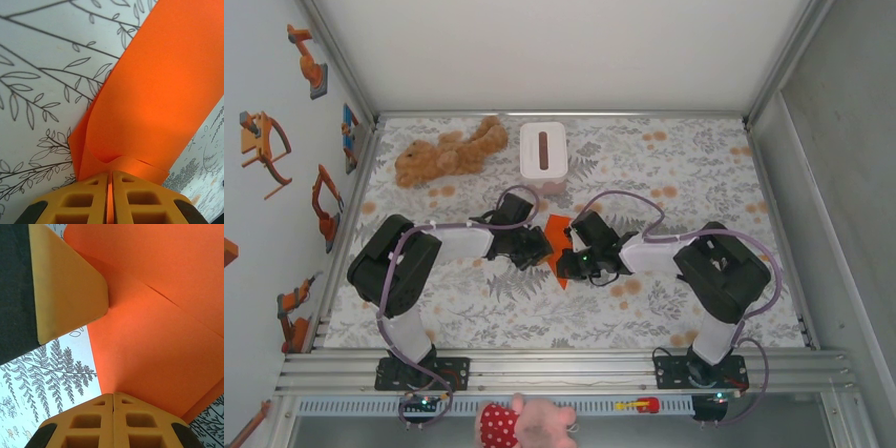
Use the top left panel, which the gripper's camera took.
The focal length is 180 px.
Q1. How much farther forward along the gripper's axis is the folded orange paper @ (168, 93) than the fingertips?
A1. About 20 millimetres along the axis.

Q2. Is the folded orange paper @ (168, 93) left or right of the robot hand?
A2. Confirmed: right.

